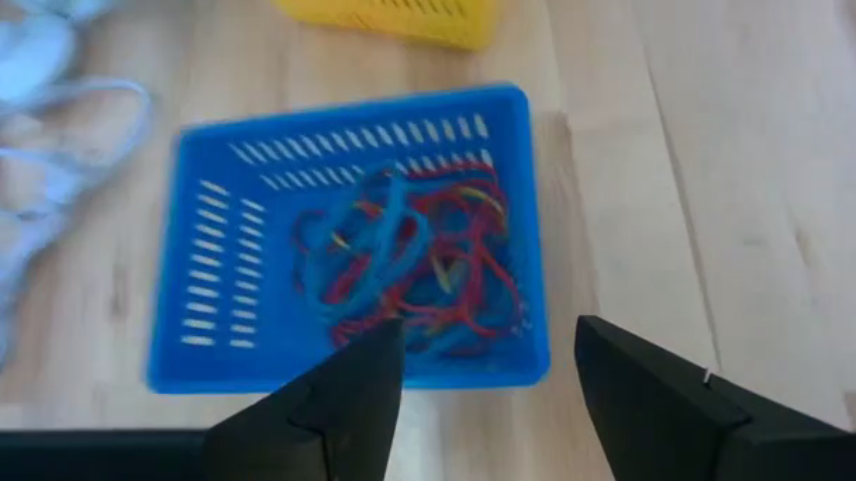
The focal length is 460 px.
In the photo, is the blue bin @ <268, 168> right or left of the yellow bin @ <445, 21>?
left
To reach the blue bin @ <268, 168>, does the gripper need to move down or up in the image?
up
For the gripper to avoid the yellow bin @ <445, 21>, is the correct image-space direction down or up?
down
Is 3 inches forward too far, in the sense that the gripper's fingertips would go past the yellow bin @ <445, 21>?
no
